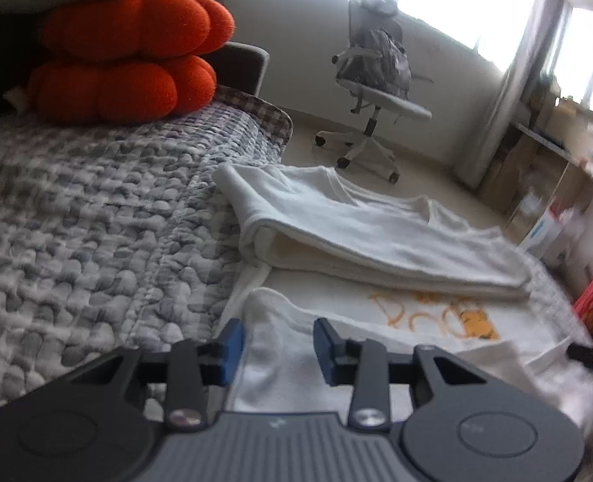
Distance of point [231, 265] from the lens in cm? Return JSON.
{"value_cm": 21.9}
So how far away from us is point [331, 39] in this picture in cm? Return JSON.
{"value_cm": 189.0}
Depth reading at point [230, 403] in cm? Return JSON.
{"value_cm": 12.4}
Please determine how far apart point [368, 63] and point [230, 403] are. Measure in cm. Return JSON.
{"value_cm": 179.6}
